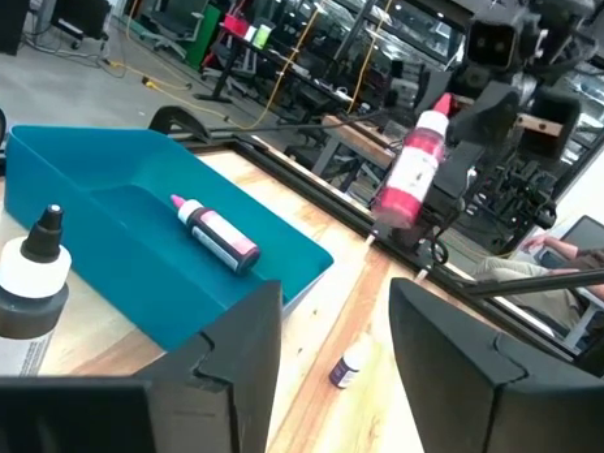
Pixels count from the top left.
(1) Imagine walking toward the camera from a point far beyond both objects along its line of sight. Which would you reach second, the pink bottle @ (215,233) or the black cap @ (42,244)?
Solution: the black cap
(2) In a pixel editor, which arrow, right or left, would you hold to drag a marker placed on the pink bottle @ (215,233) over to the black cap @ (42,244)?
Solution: left
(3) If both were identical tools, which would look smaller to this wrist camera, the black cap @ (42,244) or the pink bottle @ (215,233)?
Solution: the pink bottle
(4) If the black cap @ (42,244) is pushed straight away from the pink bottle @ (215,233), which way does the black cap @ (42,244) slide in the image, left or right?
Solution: left
